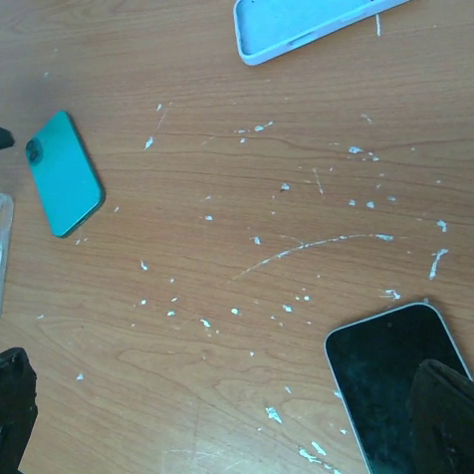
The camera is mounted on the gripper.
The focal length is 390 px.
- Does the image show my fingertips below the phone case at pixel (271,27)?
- Yes.
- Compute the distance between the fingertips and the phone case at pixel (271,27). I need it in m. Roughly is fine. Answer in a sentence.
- Right now, the phone case at pixel (271,27) is 0.33 metres from the gripper tips.
